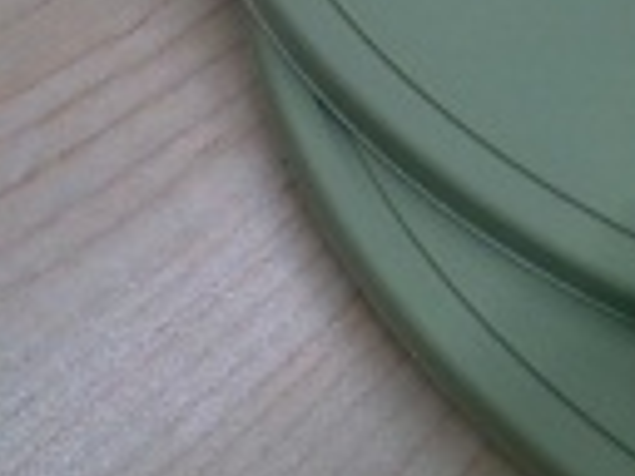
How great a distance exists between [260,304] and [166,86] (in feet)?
0.09

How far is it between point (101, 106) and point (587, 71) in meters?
0.05

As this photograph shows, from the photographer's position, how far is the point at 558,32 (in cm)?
10.8

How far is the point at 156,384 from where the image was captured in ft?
0.36

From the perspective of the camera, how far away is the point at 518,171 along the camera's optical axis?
0.10m

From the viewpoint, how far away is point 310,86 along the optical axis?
0.12m

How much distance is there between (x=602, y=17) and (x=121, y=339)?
57mm

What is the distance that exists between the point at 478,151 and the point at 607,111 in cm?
1.2

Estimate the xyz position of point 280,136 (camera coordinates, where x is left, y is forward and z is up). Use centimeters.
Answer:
(0.5, 12.3, 1.2)

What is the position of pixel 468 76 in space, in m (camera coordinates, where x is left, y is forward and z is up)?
(-0.014, 0.107, 0.016)

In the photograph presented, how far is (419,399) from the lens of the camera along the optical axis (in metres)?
0.12

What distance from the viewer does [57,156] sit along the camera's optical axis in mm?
119

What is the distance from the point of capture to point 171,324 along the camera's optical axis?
114 millimetres

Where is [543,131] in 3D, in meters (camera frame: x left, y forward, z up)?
(-0.020, 0.103, 0.010)

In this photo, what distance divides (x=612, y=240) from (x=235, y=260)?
0.04 metres

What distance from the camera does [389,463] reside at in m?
0.11

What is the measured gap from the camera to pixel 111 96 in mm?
124

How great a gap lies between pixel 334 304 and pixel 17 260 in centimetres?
3.4
